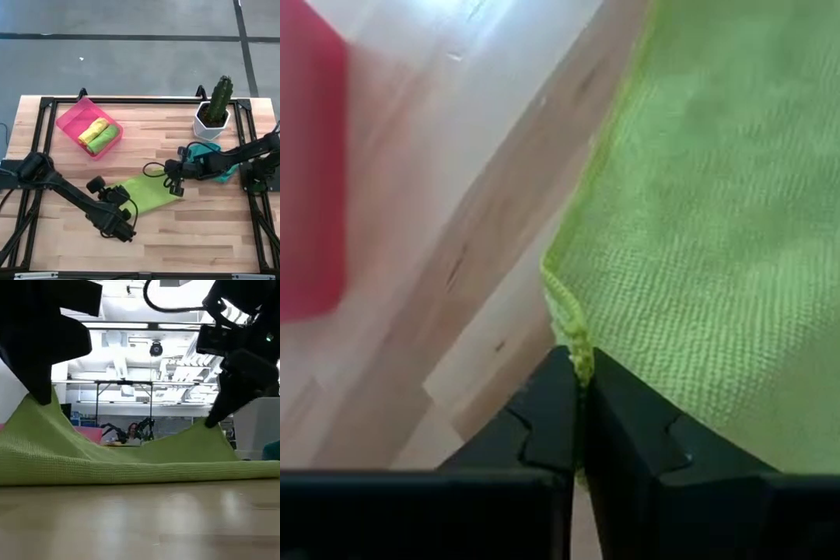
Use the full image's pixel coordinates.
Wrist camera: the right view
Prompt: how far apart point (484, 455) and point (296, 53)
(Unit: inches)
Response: 10.9 inches.

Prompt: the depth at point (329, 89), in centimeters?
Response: 27.7 centimeters.

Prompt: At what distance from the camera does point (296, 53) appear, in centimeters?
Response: 26.0 centimeters.

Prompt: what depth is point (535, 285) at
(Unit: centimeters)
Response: 20.7 centimeters.

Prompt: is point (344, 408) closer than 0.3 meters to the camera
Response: Yes.

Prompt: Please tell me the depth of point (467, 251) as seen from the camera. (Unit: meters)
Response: 0.226 meters.

